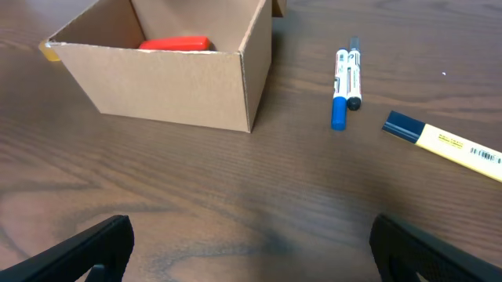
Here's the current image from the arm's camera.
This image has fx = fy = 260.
Does reaching the highlighter seen at (x=464, y=152) mean moving the hand left or right?
Right.
gripper has to go right for the blue-capped marker seen at (x=339, y=112)?
Yes.
By how much should the gripper move forward to bring its tips level with the highlighter seen at (x=464, y=152) in centimeters?
13.3 centimeters.
Would moving the gripper 40 centimeters in its pointing direction leave it still before the blue-capped marker seen at (x=339, y=112)?
No.
